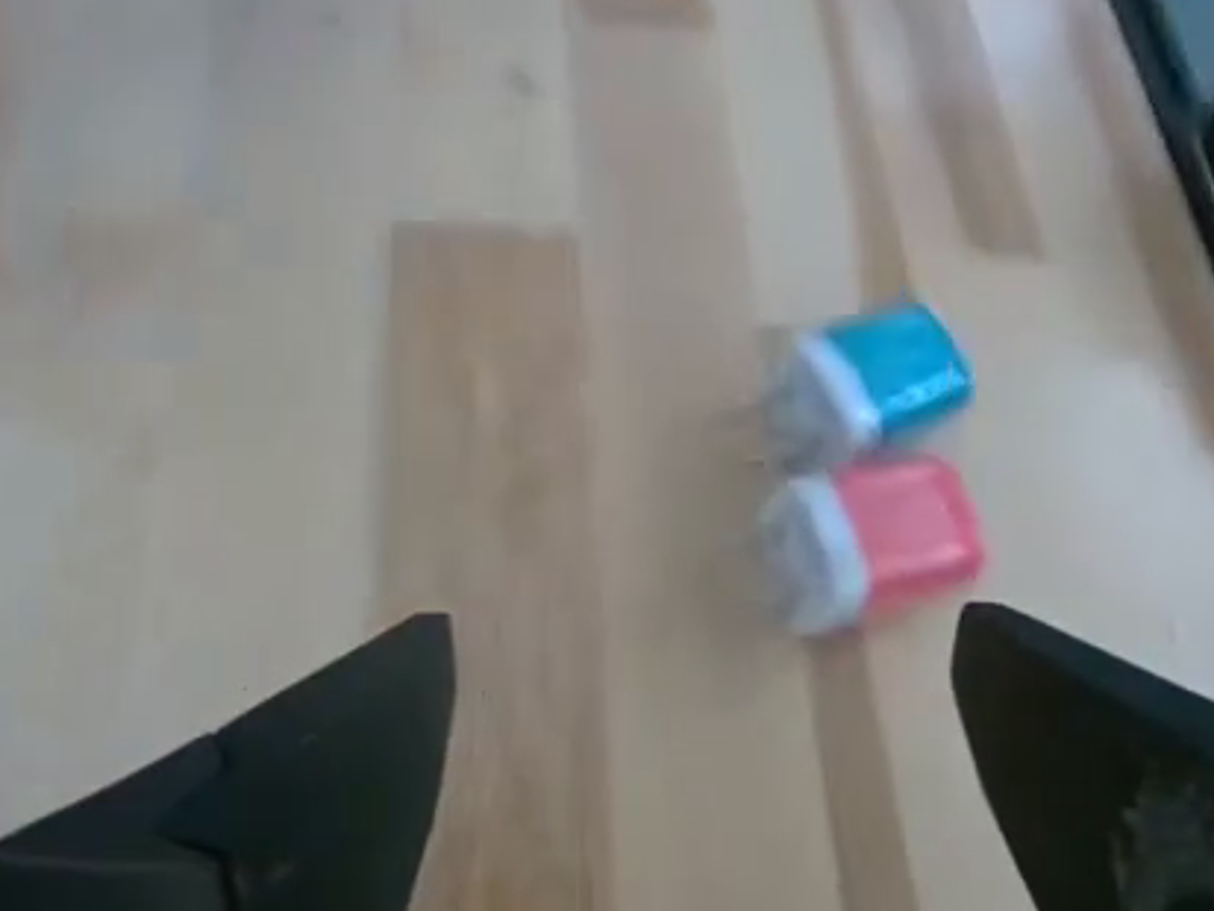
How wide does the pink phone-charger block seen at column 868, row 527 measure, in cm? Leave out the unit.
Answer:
2.9
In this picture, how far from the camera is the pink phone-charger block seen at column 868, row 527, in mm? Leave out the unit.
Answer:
183
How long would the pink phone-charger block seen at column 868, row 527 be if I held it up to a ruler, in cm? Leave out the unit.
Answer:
4.2
